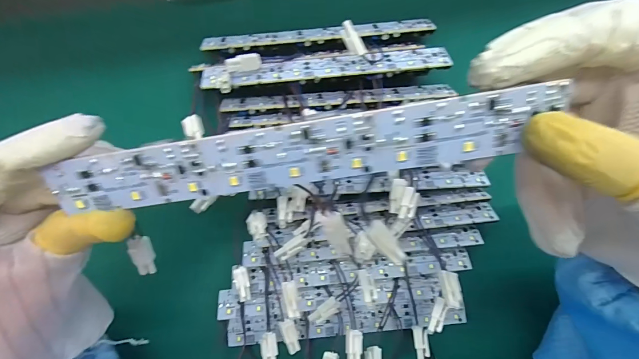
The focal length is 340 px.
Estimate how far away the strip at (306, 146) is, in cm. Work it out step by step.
Endpoints: (48, 186), (565, 107)
True size: about 19.5 cm
Apparent size = sqrt((565 - 48)^2 + (186 - 107)^2) = 523 px
Distance from the camera = focal length * true size / apparent size = 340 * 19.5 / 523 = 12.7 cm
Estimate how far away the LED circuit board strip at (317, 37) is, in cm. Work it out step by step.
Endpoints: (200, 47), (435, 25)
True size: about 20.0 cm
Apparent size = sqrt((435 - 200)^2 + (47 - 25)^2) = 236 px
Distance from the camera = focal length * true size / apparent size = 340 * 20.0 / 236 = 28.8 cm
